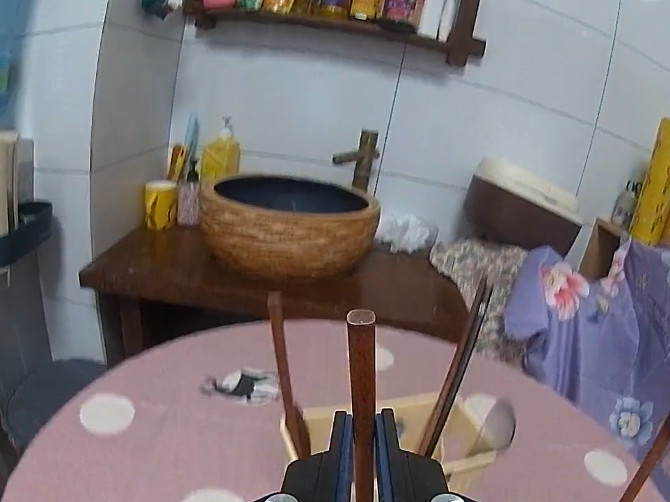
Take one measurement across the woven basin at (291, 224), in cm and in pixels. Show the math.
True size ≈ 35.3 cm
Edge pixels: (197, 221), (374, 235)
Size in the image = √((374 - 197)² + (235 - 221)²) = 178 px
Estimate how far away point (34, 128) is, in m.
0.609
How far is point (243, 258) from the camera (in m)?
0.761
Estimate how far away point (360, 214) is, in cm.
78.9
